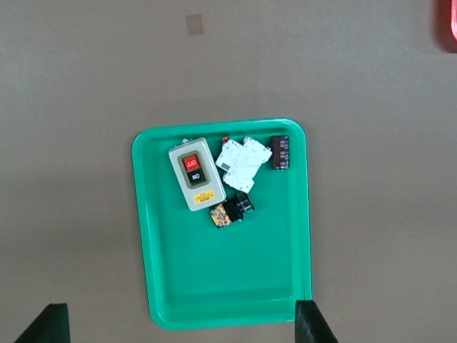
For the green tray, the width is 26 centimetres.
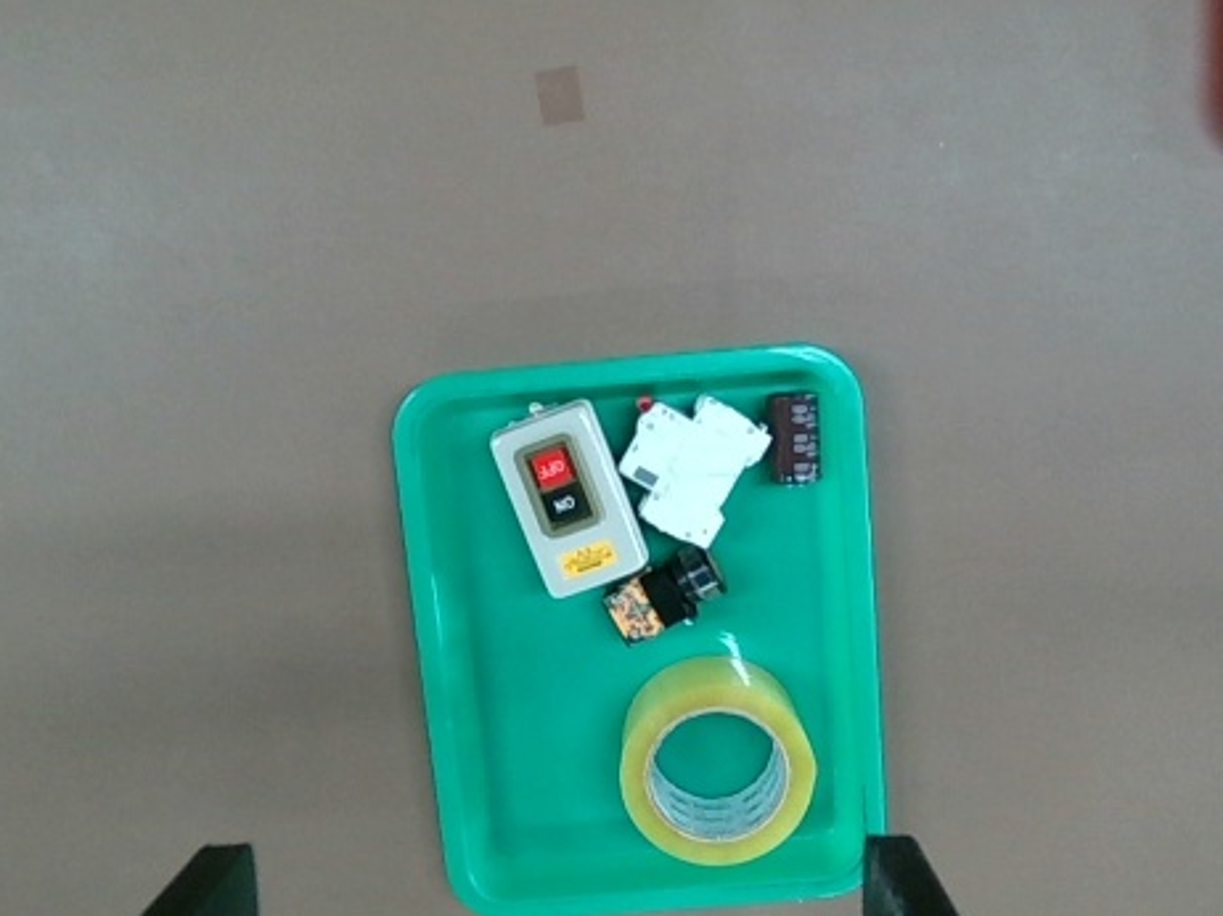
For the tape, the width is 11 centimetres.
